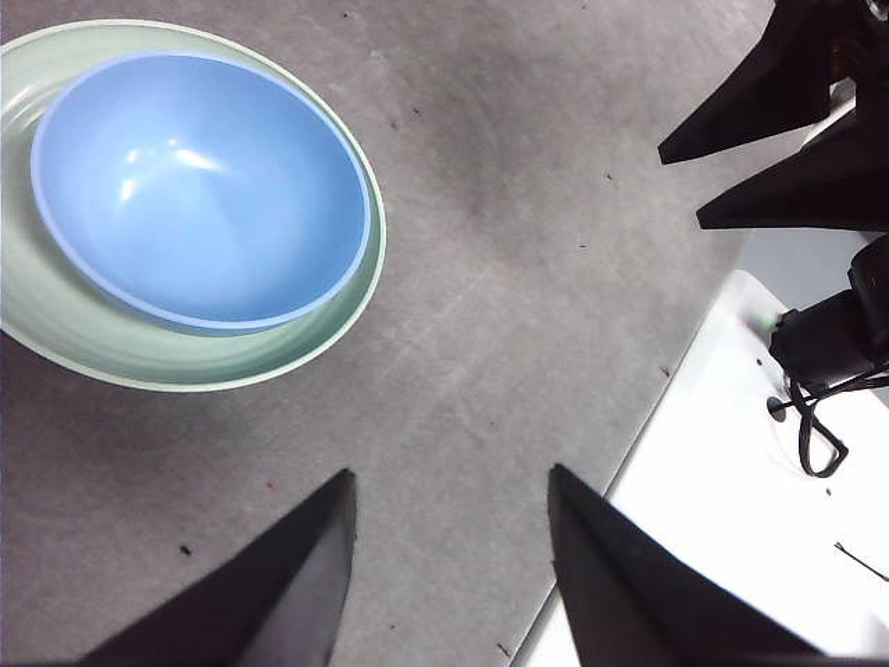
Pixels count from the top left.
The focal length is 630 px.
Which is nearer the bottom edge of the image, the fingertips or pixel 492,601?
Pixel 492,601.
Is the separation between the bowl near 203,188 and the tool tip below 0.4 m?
Yep.
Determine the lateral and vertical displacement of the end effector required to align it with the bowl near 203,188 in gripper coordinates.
0.119 m to the left; 0.031 m up.
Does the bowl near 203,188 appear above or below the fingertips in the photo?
Above.
